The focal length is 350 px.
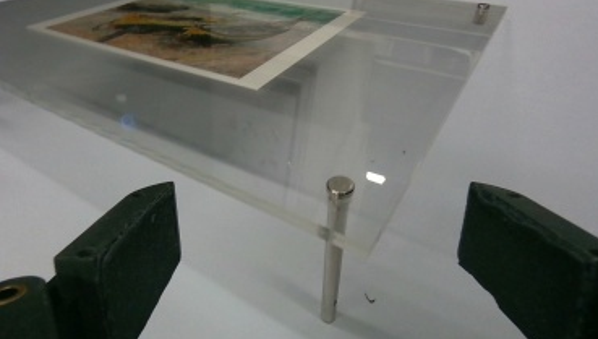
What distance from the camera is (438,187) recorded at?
0.562ft

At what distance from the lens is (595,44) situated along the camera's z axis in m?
0.22

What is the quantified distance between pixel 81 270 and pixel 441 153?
168 millimetres

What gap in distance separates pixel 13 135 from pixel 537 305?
30.4 cm

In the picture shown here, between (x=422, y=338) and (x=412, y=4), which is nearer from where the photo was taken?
(x=422, y=338)

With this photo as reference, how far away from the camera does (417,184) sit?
0.17 m

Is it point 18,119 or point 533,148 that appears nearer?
point 533,148

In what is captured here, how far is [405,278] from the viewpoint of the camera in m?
0.15

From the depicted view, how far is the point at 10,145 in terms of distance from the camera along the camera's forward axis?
233mm

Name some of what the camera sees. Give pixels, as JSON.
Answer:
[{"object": "corner leg", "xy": [333, 250]}]

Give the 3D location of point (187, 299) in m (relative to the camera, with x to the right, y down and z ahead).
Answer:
(-0.049, 0.056, 0.151)

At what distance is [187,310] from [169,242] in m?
0.07

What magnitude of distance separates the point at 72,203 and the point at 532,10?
0.32 m

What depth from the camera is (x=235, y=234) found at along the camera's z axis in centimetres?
16.8

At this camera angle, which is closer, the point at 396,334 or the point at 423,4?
the point at 396,334

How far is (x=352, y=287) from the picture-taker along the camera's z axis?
0.478 ft

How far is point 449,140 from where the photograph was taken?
188mm

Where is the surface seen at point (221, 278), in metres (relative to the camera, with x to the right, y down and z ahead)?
(-0.035, 0.048, 0.155)
